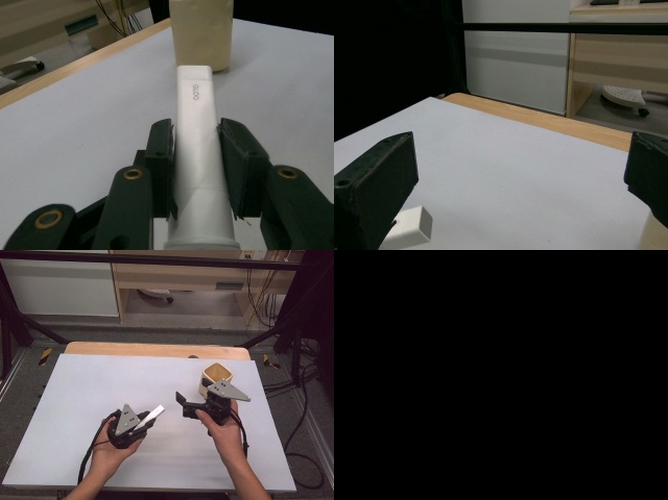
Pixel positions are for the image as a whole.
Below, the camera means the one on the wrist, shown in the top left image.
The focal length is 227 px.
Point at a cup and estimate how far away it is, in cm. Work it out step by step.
Pixel: (202, 31)
Edges: (172, 35), (231, 35)
Apparent size = 231 - 172 = 59 px
True size ≈ 8.0 cm
Distance = focal length * true size / apparent size = 227 * 8.0 / 59 = 30.8 cm
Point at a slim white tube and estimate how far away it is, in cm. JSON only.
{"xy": [197, 129], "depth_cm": 8.9}
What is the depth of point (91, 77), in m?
0.386
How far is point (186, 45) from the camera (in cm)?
31.5
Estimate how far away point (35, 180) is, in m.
0.238
